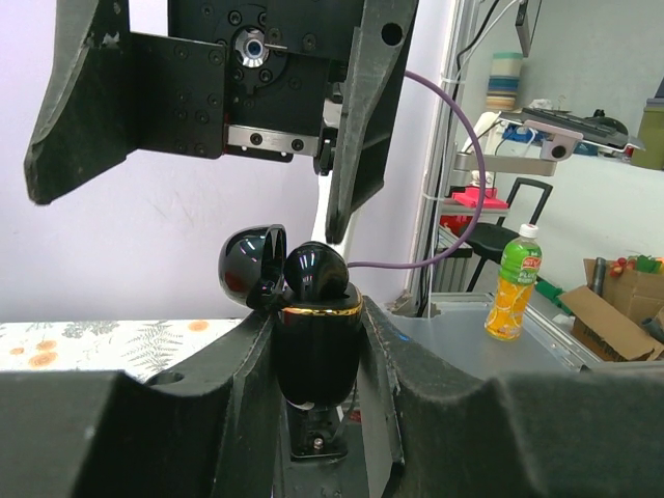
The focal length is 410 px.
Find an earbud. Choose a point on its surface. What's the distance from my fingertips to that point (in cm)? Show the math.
Where the fingertips would meet: at (320, 302), depth ≈ 14.9 cm
Earbud: at (314, 269), depth ≈ 11.1 cm
Ahead = object depth - fingertip depth = 11.1 - 14.9 = -3.8 cm
Right of the fingertips ≈ -0.1 cm
Down from the fingertips ≈ -1.4 cm
Straight-line distance = sqrt(ahead^2 + right^2 + down^2) = sqrt((-3.8)^2 + (-0.1)^2 + (-1.4)^2) = 4.1 cm
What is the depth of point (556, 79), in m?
2.91
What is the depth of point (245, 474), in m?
0.07
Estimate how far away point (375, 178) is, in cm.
18.0
